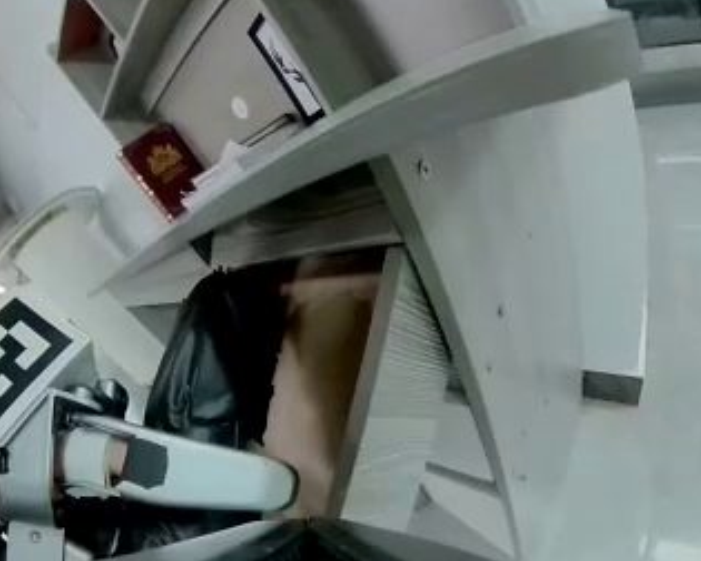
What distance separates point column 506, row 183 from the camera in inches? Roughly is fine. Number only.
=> 10
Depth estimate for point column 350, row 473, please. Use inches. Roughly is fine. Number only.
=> 6
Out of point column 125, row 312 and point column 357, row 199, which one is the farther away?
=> point column 125, row 312
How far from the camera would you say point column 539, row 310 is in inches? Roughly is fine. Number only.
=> 12
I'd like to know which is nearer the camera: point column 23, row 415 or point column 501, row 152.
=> point column 23, row 415
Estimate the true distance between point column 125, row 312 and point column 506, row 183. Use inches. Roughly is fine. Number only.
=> 51
